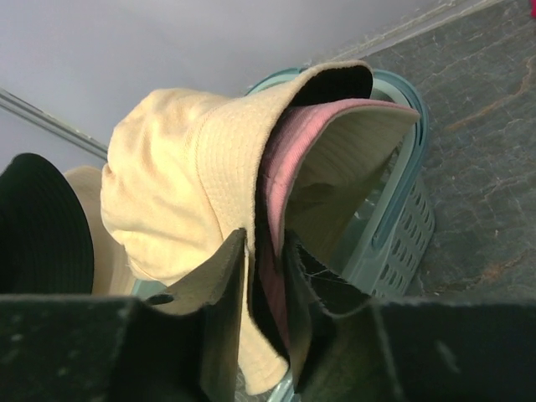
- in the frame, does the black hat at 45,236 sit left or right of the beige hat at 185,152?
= left
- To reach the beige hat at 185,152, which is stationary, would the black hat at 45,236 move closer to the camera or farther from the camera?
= closer
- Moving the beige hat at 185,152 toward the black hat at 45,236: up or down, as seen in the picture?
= down
